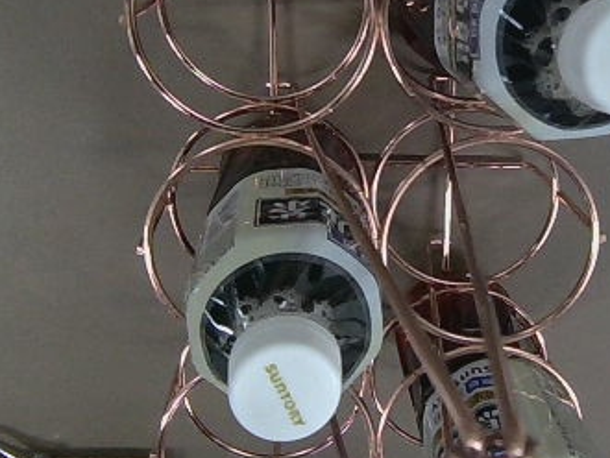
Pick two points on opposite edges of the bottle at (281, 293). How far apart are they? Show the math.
Actual span ≈ 6.1 cm
Edge pixels: (187, 293), (378, 293)
Span in pixels = 378 - 187 = 191 px
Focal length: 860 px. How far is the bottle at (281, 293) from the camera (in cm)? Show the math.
Depth = focal length * actual span / span in pixels = 860 * 6.1 / 191 = 27.5 cm
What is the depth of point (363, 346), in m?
0.277
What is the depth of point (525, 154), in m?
0.444
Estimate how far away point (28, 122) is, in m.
0.418
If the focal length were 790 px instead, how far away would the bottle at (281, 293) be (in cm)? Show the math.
Depth = focal length * actual span / span in pixels = 790 * 6.1 / 191 = 25.2 cm
